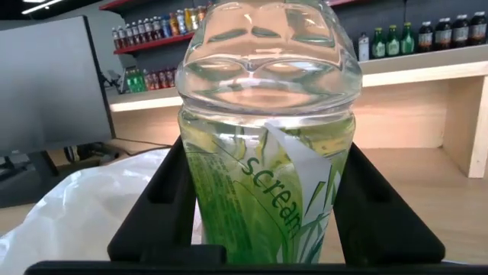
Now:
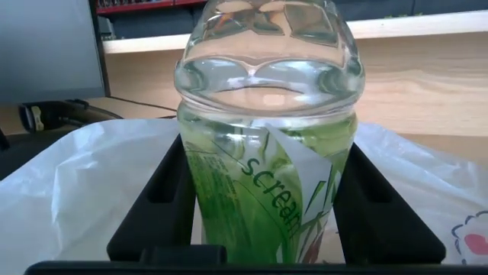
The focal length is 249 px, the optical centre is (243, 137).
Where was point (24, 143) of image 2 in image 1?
[66, 170]
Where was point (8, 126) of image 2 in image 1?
[57, 159]
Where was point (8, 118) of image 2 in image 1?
[57, 154]
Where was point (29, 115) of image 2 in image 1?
[70, 151]
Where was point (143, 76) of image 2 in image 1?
[139, 121]
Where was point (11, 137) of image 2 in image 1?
[59, 166]
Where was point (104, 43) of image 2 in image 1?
[109, 105]
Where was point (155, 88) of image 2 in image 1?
[147, 128]
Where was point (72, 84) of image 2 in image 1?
[90, 133]
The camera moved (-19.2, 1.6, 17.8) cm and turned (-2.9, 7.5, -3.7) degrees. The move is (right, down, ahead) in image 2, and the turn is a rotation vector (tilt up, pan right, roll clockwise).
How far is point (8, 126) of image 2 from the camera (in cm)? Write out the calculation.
Match in image 1: (57, 159)
Lens distortion: small
With the camera's turn undone = (57, 159) rotated by (2.9, -7.5, 3.7) degrees = (0, 134)
Shift in x = 0 - 8 = -8 px, too small to triangulate
Depth ≈ 54.5 cm
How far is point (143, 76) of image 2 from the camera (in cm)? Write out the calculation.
Match in image 1: (139, 121)
Lens distortion: small
With the camera's turn undone = (139, 121) rotated by (2.9, -7.5, 3.7) degrees = (99, 98)
Shift in x = 99 - 143 = -44 px
Pixels from centre = 99 - 243 = -144 px
Depth = (focal length × move right - pixels from centre × move ahead) / shift = (249 × (-19.2) - (-144) × 17.8) / (-44) = (-4780.8 - (-2563.2)) / (-44) = -2217.6 / (-44) = 50.4 cm
